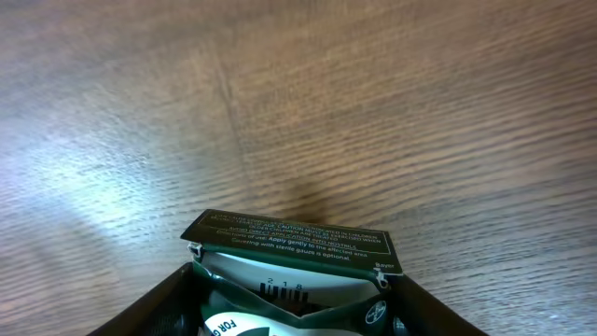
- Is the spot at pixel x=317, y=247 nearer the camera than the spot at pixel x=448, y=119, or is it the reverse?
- The spot at pixel x=317, y=247.
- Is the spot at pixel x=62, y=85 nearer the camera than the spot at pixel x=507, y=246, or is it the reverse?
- The spot at pixel x=507, y=246.
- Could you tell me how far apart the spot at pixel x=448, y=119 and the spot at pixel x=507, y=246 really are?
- 60 mm.
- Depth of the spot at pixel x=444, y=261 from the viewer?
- 132 mm.
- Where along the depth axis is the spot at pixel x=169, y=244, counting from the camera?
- 146 mm.
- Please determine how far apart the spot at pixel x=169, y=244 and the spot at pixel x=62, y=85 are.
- 97 mm.
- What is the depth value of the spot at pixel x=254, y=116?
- 139 mm.
